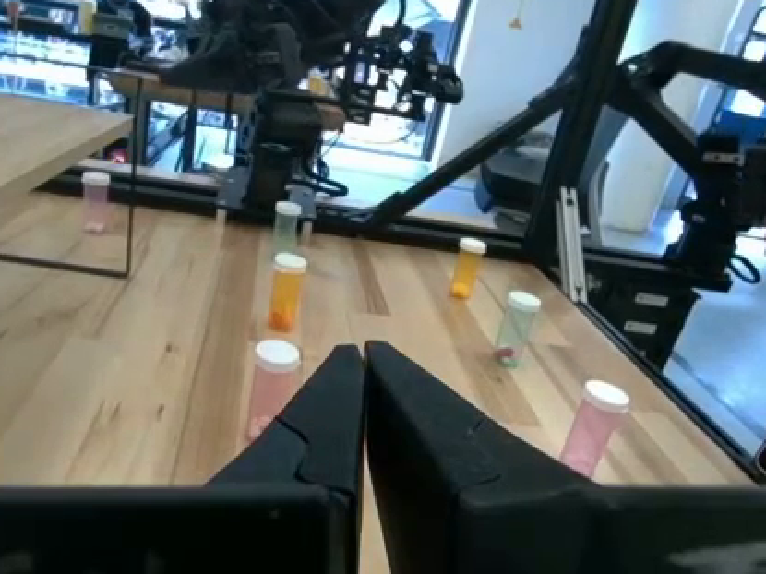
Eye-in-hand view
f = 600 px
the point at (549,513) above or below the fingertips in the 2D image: Below
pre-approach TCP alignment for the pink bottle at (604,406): 17.3 centimetres right, then 15.1 centimetres down
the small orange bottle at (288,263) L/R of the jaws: Left
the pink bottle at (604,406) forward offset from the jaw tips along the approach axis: 21.9 centimetres
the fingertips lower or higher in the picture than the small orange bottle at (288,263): Lower
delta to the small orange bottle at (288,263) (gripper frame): 2.5 centimetres left, then 11.0 centimetres down, then 36.5 centimetres forward
